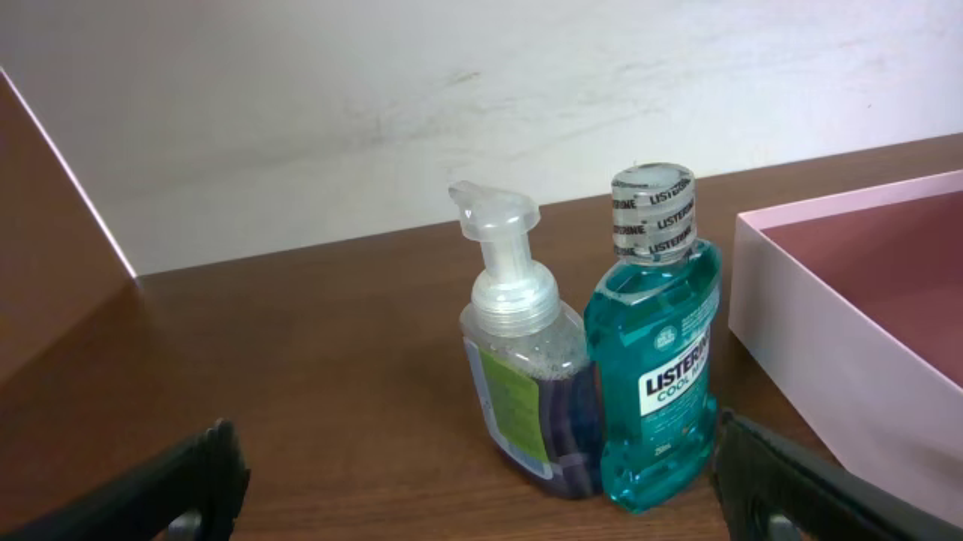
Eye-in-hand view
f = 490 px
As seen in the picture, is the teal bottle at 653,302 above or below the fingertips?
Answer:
above
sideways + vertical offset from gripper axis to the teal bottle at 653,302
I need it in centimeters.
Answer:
6.9 right; 2.6 down
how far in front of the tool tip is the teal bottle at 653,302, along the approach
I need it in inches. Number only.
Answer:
4.0
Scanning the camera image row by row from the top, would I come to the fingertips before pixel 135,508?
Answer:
yes
